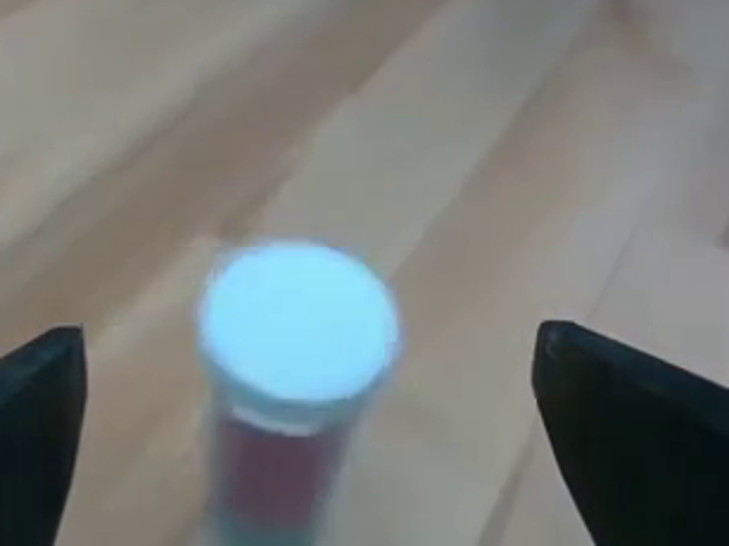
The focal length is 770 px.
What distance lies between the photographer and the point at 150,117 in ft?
0.715

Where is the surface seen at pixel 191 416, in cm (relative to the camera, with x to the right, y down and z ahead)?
(-3.7, 3.0, 15.9)

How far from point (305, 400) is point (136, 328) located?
0.085 meters

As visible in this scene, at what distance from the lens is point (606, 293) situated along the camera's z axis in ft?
0.676

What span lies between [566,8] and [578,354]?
0.761 ft

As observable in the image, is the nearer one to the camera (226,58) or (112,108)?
(112,108)

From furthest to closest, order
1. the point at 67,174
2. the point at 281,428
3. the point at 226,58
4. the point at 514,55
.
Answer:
the point at 514,55
the point at 226,58
the point at 67,174
the point at 281,428

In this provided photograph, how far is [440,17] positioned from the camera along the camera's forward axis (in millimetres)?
280

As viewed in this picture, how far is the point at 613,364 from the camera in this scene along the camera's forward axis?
9.6 cm

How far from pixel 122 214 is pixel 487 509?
4.34 inches

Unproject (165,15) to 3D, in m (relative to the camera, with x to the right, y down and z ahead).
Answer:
(-0.069, -0.089, 0.253)

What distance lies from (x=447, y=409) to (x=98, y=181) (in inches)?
4.18

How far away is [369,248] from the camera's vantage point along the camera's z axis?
7.90 inches

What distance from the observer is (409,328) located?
0.186 m

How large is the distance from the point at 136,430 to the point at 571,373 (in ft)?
0.299

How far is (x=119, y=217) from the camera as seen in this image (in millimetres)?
191

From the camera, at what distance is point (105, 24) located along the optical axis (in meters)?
0.243

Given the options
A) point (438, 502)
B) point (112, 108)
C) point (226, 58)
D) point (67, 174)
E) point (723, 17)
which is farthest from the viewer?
point (723, 17)

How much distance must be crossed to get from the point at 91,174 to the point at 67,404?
11.9cm

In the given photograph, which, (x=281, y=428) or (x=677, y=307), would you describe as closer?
(x=281, y=428)

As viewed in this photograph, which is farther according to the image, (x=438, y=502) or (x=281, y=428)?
(x=438, y=502)

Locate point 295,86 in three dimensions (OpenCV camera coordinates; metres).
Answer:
(-0.022, -0.059, 0.239)

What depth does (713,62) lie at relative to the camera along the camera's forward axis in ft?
0.950
